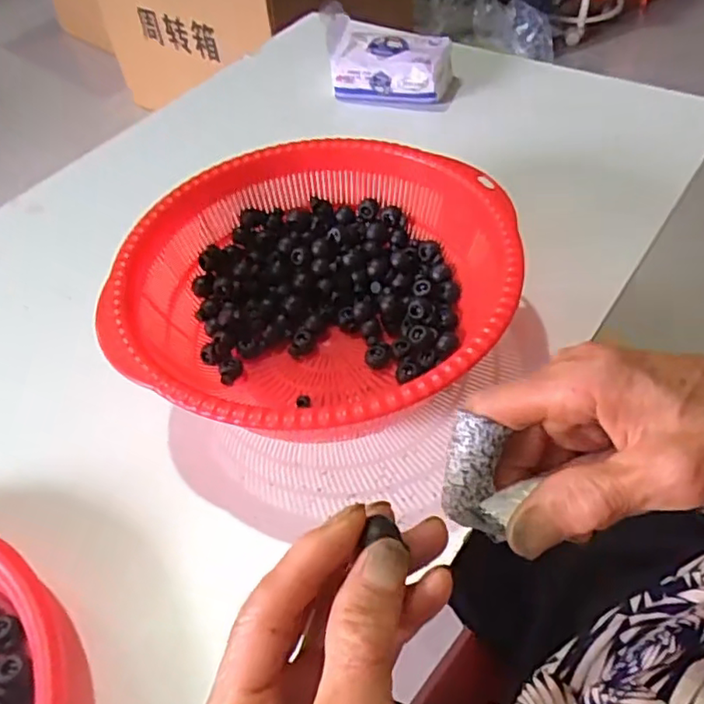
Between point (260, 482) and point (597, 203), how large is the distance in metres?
0.383

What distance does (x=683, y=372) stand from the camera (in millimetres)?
215

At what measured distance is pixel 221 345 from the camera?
0.412 metres

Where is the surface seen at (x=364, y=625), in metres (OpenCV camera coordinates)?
(0.004, 0.081, 0.183)

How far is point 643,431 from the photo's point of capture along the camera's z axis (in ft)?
0.708

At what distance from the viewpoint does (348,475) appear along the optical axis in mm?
369

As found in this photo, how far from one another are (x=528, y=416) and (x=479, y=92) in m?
0.506

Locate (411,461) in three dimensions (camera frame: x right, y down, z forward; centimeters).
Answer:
(3.6, 6.6, 37.2)

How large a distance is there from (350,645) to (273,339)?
268 mm

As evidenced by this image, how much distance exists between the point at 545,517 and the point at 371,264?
9.93 inches

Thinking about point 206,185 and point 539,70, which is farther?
point 539,70

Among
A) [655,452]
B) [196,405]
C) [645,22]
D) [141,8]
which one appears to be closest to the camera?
[655,452]

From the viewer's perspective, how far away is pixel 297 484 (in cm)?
36.8

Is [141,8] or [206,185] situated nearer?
[206,185]

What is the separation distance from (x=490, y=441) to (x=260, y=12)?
55.76 inches

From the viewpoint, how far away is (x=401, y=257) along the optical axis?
1.412ft

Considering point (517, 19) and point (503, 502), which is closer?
point (503, 502)

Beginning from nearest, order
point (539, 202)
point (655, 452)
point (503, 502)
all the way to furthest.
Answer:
point (655, 452)
point (503, 502)
point (539, 202)

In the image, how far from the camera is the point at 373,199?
45.3 centimetres

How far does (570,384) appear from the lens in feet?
0.718

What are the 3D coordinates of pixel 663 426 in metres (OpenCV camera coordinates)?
(0.107, 0.026, 0.212)

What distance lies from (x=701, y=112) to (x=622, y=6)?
5.265 ft

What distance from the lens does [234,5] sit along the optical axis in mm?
1314
